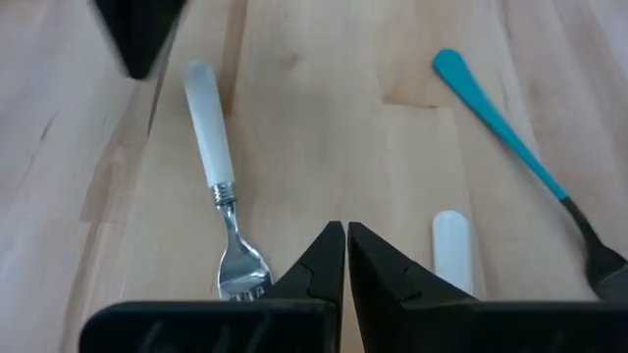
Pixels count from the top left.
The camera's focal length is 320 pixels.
I'd like to know the width of the white handle at <201, 86>. Use a full sentence.

The breadth of the white handle at <201, 86> is about 0.6 inches.

How far does the camera sit from the white handle at <201, 86>? Use a full sentence.

The white handle at <201, 86> sits 7.3 inches from the camera.

